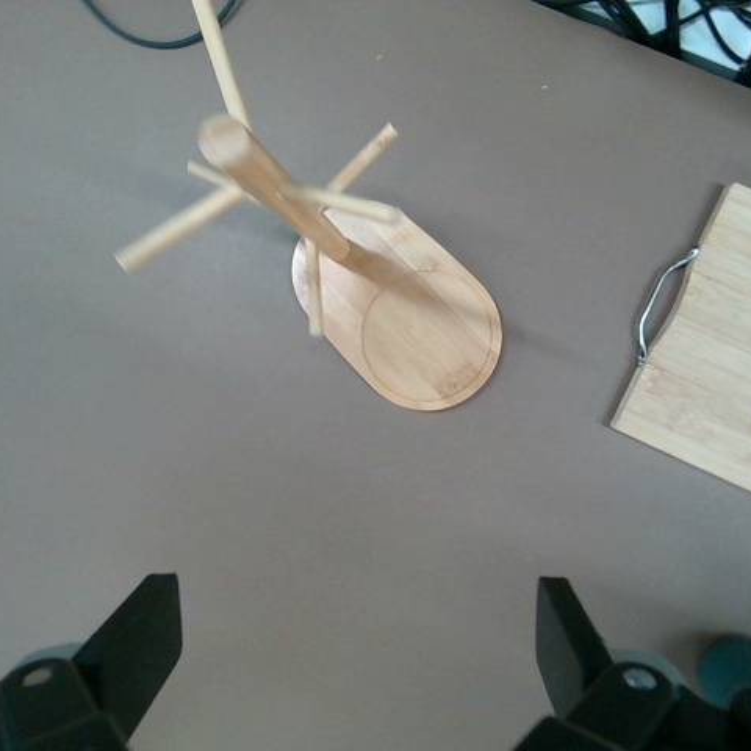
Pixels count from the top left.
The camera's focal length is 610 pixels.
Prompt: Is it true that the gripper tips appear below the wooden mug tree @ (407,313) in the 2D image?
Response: yes

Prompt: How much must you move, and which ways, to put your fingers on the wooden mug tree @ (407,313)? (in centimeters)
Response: 2.0 to the right; 9.0 up; 40.5 forward

